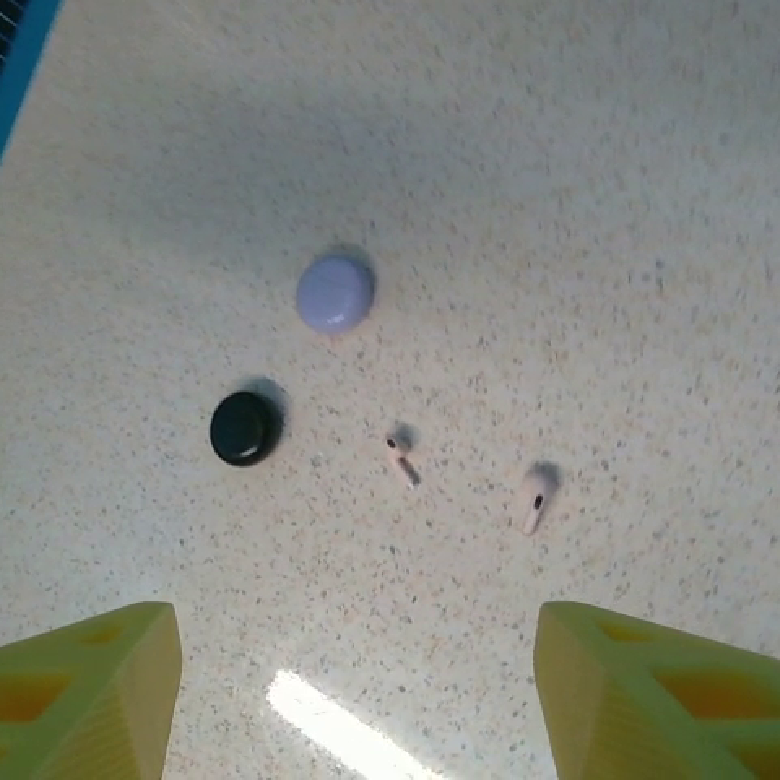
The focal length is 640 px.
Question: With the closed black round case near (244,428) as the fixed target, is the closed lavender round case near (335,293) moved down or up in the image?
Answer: down

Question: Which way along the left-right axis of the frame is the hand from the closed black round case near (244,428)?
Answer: right

